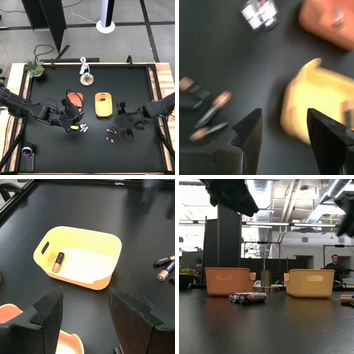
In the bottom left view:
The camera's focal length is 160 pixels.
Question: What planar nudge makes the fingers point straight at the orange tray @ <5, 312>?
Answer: Pointing the fingers straight at the orange tray @ <5, 312> calls for a shift of 124 mm to the left and 107 mm down.

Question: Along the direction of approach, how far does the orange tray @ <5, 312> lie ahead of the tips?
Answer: Measured along the approach axis, the fingertips are short of the orange tray @ <5, 312> by 128 mm.

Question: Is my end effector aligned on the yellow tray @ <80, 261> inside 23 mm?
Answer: Nope.

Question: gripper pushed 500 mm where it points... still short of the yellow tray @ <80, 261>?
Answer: Nope.

